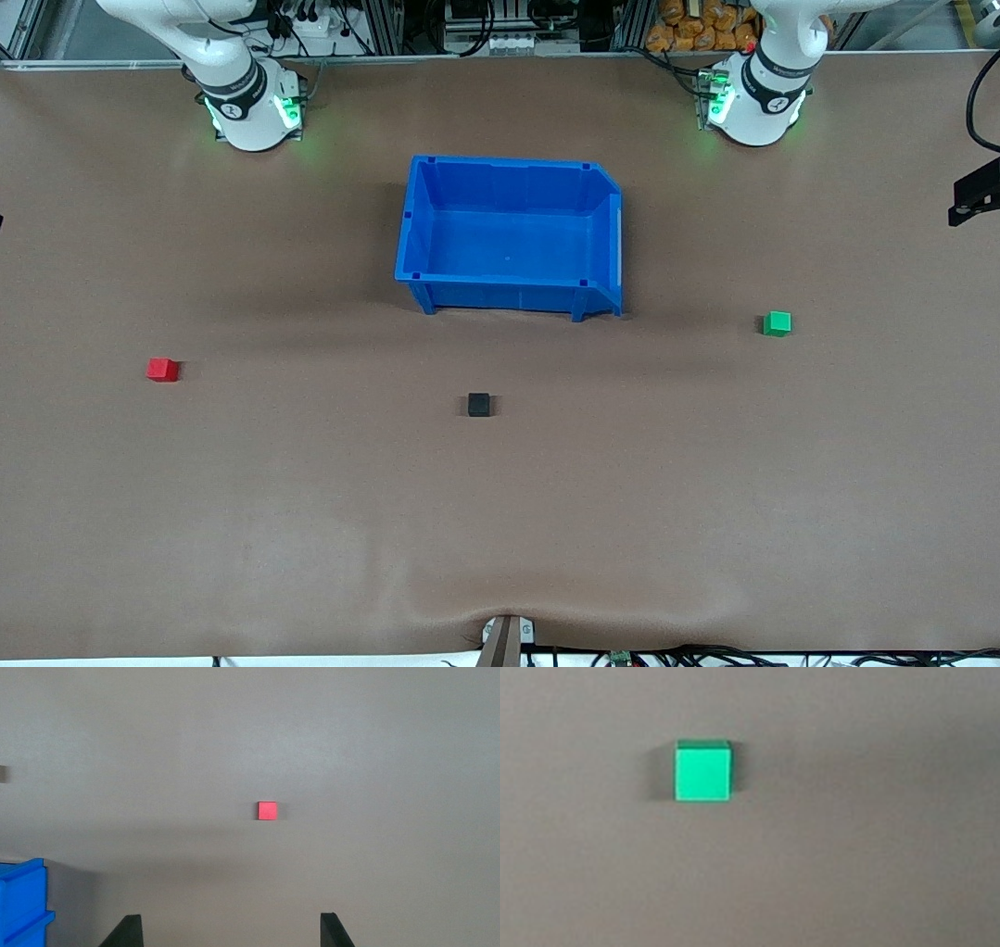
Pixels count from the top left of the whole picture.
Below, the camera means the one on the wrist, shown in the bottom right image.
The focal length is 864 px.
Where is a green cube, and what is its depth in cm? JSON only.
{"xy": [703, 774], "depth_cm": 57.1}
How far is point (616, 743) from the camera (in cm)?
58.1
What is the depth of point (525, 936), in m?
0.621
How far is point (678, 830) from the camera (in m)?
0.595
